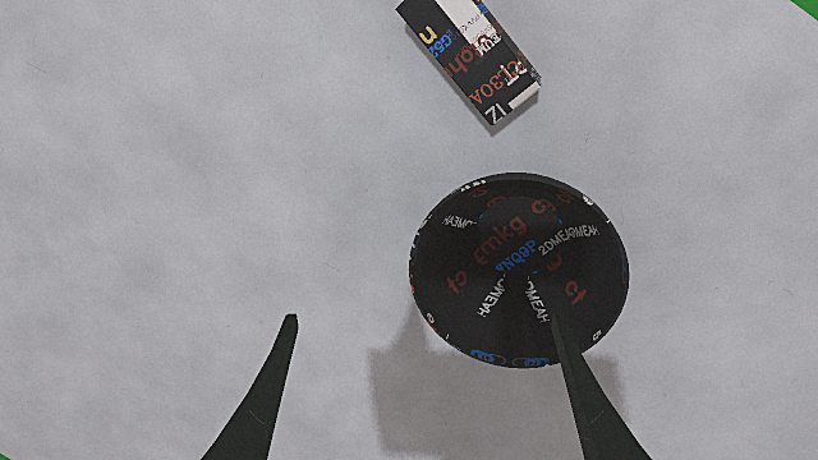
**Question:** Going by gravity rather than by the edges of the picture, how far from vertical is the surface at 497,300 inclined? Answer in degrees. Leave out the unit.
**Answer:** 36

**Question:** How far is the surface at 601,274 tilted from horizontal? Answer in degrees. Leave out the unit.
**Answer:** 62

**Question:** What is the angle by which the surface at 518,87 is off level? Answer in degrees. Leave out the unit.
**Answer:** 0

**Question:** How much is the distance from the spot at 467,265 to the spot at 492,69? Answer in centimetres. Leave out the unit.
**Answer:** 11.6

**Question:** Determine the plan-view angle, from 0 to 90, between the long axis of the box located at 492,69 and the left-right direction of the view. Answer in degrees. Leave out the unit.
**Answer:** 48

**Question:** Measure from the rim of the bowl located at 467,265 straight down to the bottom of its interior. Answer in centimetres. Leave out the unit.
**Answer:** 5.2

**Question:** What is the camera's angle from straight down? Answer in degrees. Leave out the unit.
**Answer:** 27

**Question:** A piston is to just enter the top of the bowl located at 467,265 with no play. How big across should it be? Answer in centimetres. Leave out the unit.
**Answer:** 10.4

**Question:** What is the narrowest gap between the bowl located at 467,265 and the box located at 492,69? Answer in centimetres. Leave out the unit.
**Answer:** 2.3

